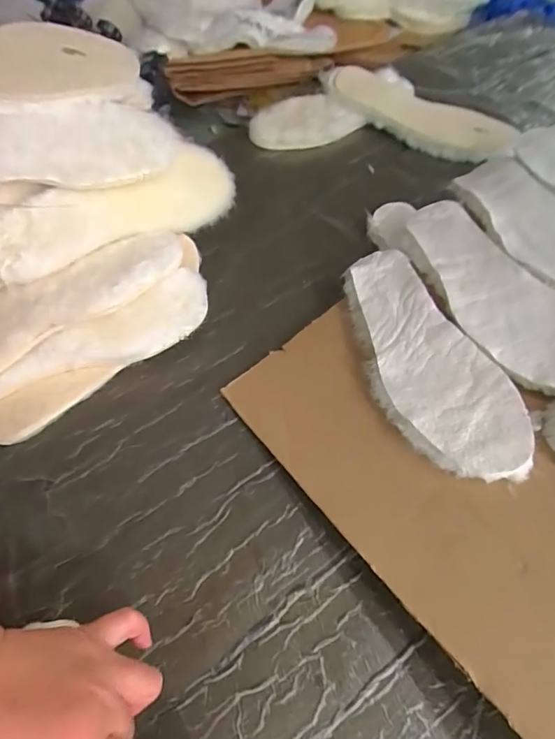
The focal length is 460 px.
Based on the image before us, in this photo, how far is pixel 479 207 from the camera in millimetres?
515

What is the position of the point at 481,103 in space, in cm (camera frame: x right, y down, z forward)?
(30.6, -39.9, 69.8)

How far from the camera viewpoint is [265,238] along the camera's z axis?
0.586 metres

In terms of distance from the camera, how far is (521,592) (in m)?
0.319

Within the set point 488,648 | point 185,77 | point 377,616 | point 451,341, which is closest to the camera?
point 488,648

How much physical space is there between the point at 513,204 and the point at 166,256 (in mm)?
377

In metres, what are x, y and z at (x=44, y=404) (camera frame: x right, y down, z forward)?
(-0.233, 0.035, 0.465)

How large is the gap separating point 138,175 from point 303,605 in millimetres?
415

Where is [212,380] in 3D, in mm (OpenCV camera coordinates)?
(-68, 11, 480)

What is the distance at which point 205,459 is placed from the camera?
43.5 cm

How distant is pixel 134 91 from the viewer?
18.89 inches

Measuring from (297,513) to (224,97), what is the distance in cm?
65.9

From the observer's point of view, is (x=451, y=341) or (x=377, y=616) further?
(x=451, y=341)

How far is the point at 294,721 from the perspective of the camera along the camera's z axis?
13.02 inches

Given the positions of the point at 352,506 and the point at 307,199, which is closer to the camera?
the point at 352,506

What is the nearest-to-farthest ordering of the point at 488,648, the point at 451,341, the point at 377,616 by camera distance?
the point at 488,648, the point at 377,616, the point at 451,341

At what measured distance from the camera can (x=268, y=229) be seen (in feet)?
1.948

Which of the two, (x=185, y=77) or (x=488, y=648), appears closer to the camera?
(x=488, y=648)

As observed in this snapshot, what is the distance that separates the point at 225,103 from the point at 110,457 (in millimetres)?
607

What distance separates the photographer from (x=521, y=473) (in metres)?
0.348

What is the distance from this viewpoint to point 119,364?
464 millimetres

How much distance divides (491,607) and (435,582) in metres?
0.039

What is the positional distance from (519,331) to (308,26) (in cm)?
72.8
